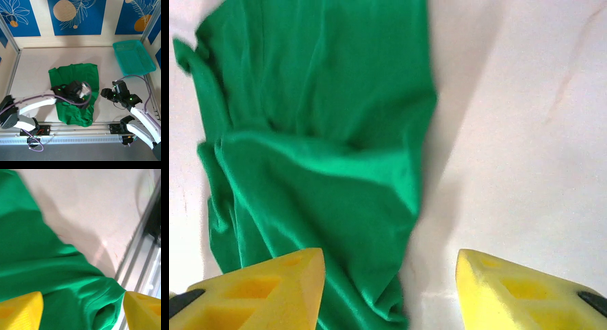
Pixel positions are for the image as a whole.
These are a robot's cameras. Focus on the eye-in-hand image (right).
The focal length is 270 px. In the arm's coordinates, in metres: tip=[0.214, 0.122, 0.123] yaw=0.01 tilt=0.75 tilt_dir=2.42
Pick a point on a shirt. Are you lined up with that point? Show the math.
Shirt: pixel (319, 138)
Where the gripper would land, going straight down: (481, 215)
Error right in the picture: about -0.148 m
Error up in the picture: about 0.059 m
Picture right, in the arm's axes = (cos(yaw), sin(yaw)) = (cos(0.01), sin(0.01)) = (1.000, 0.010)
Picture up, in the arm's axes = (-sin(yaw), cos(yaw)) = (-0.010, 1.000)
Move = error right * picture right + error up * picture up = -0.148 * (1.000, 0.010) + 0.059 * (-0.010, 1.000) = (-0.149, 0.058) m
Goal = tip + move = (0.214, 0.122) + (-0.149, 0.058) = (0.065, 0.180) m
Distance to move = sqrt((-0.149)^2 + 0.058^2) = 0.160 m
Lined up (within 0.02 m)? 0.160 >= 0.02, so no
